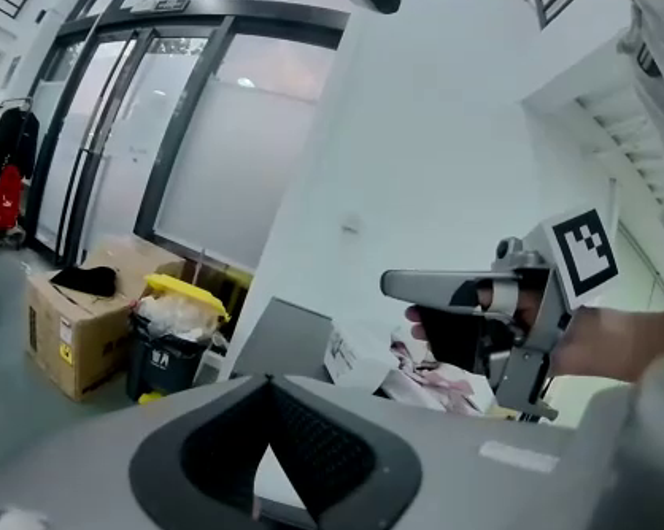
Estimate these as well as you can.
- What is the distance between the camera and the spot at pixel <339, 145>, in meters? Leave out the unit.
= 1.17
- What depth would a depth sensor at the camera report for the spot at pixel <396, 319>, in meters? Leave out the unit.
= 1.30
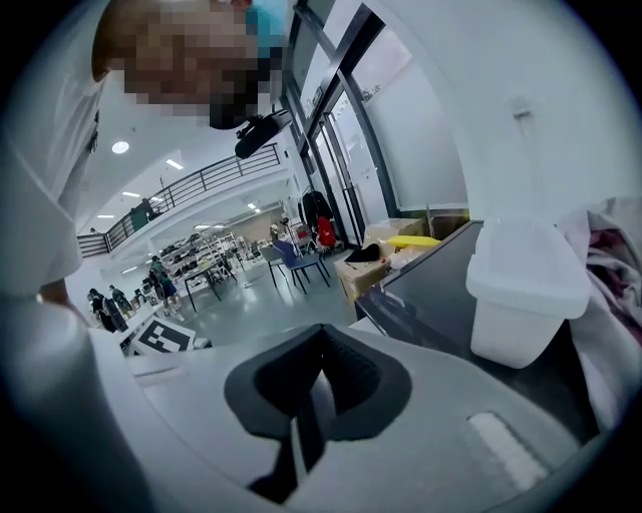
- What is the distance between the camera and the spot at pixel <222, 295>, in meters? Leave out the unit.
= 3.13
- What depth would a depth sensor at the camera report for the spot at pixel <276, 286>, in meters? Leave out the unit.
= 2.68
